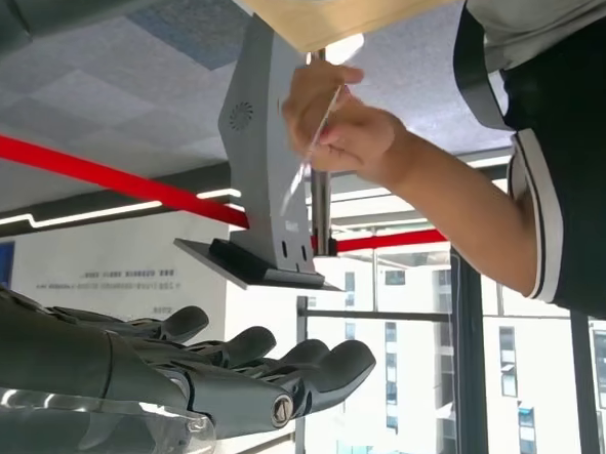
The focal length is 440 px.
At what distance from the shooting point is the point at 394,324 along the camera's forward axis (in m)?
3.809

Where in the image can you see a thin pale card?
[309,156]

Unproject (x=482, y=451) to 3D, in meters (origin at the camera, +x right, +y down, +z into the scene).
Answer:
(1.214, 1.535, 3.105)

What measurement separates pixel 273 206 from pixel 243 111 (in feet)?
1.111

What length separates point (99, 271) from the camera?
3.889 m

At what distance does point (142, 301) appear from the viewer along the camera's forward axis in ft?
11.811

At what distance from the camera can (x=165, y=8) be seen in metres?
1.675

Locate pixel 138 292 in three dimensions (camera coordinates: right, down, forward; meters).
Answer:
(-1.406, 0.561, 3.636)

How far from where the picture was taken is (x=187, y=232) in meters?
3.611

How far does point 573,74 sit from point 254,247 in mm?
823

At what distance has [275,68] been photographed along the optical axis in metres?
1.368

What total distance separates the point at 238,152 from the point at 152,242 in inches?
104.15

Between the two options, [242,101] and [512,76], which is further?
[242,101]

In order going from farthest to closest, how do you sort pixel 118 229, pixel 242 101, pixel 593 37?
1. pixel 118 229
2. pixel 242 101
3. pixel 593 37

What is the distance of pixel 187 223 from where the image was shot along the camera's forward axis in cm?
363.3

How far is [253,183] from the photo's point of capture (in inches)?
51.05

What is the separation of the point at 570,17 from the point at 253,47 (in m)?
0.929

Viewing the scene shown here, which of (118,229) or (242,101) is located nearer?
(242,101)
